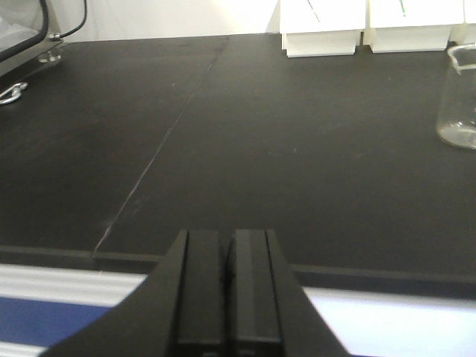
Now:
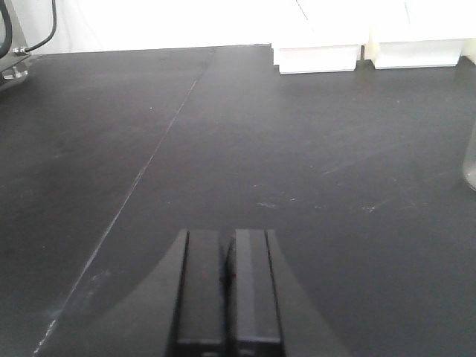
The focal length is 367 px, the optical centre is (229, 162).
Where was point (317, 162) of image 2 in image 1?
[316, 124]
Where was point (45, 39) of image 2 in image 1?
[76, 27]
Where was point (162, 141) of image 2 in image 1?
[184, 110]
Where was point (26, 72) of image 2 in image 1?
[59, 56]
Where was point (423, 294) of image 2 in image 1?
[392, 207]
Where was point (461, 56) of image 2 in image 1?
[449, 42]
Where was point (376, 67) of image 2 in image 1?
[373, 51]
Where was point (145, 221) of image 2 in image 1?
[174, 165]
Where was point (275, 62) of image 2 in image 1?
[283, 48]
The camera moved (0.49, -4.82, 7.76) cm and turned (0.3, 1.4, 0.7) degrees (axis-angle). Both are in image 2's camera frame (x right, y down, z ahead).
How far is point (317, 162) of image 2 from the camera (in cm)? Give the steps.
In image 1: (316, 124)
Lens distortion: small
With the camera's turn undone = (316, 124) rotated by (-0.3, -1.4, -0.7) degrees = (306, 125)
Shift in y = 125 − 162 = -37 px
Pixels from centre = 125 − 162 = -37 px
Depth = (focal length × move down − pixels from centre × move ahead) / shift = (367 × (-4.82) − (-37) × 7.76) / (-37) = (-1768.94 − (-287.12)) / (-37) = -1481.82 / (-37) = 40.0 cm
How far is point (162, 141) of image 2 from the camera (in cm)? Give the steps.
In image 1: (184, 110)
Lens distortion: small
With the camera's turn undone = (184, 110) rotated by (-0.3, -1.4, -0.7) degrees = (174, 112)
Shift in y = 112 − 141 = -29 px
Pixels from centre = 112 − 162 = -50 px
Depth = (focal length × move down − pixels from centre × move ahead) / shift = (367 × (-4.82) − (-50) × 7.76) / (-29) = (-1768.94 − (-388)) / (-29) = -1380.94 / (-29) = 47.6 cm
